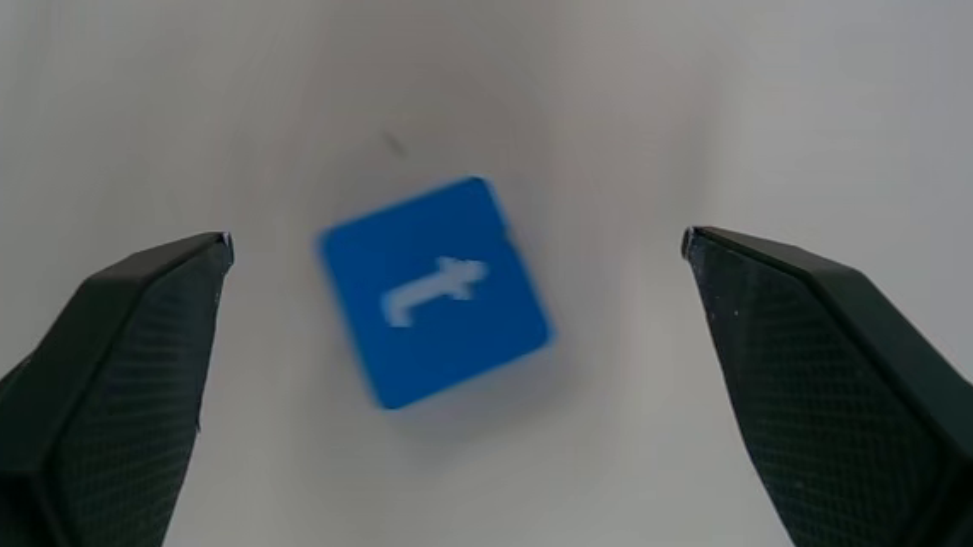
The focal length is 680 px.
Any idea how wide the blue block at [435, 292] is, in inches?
1.2 in
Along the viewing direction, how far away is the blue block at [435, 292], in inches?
4.5 in
